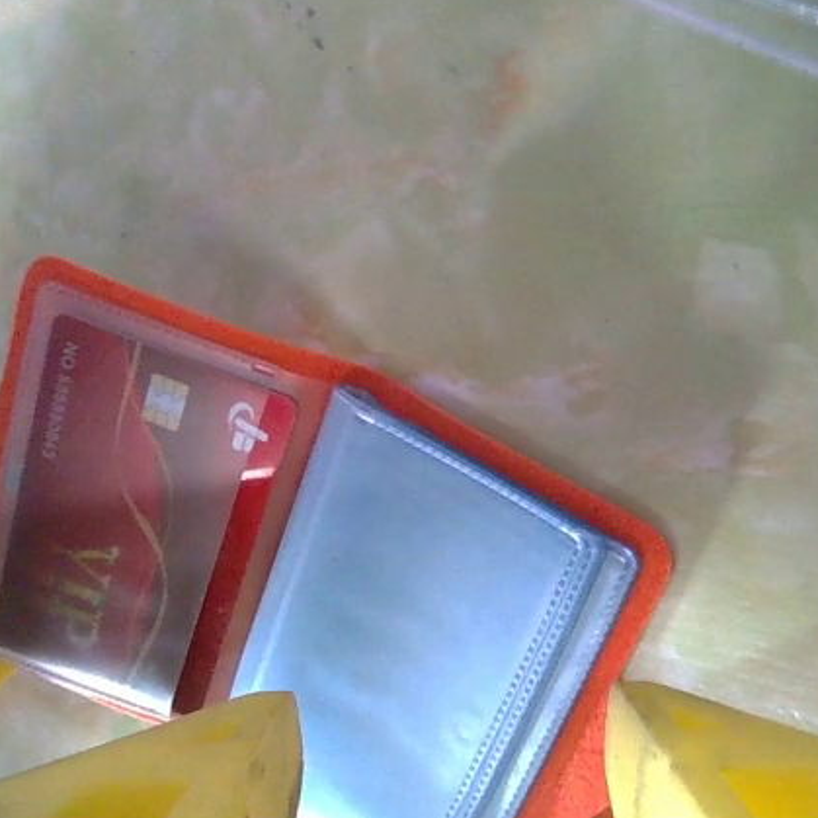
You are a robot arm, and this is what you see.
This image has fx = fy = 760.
<question>Shift needed to aim at the red card near column 153, row 440, excluding any forward motion? Reply in plain English.</question>
<answer>Shift 6.3cm left and 0.2cm up.</answer>
<question>How far must you still advance to be level with the white logo near column 166, row 395? Reply in plain English.</question>
<answer>7.8cm ahead.</answer>
<question>How far should I advance the hand so its fingertips are level with the red card near column 153, row 440? Reply in plain English.</question>
<answer>Still 7.6cm.</answer>
<question>In the eye-in-hand camera, how far vertically is the white logo near column 166, row 395 from the gripper's approach line? Reply in plain English.</question>
<answer>Looks like 1.2cm up.</answer>
<question>hmm, the white logo near column 166, row 395... left of my hand or right? Reply in plain English.</question>
<answer>Pretty sure it's left.</answer>
